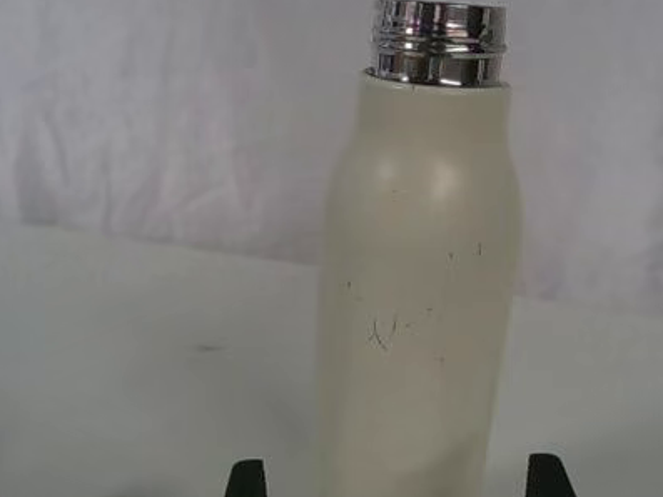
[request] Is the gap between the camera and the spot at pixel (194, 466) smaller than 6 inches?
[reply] No.
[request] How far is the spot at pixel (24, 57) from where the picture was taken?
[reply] 26.1 inches.
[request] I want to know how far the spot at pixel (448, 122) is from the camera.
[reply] 7.2 inches.
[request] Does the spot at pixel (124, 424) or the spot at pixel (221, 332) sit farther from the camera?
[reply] The spot at pixel (221, 332).
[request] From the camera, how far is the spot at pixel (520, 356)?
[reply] 18.3 inches.
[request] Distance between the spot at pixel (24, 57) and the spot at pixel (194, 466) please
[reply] 19.6 inches.
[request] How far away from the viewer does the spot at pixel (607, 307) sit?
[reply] 22.9 inches.
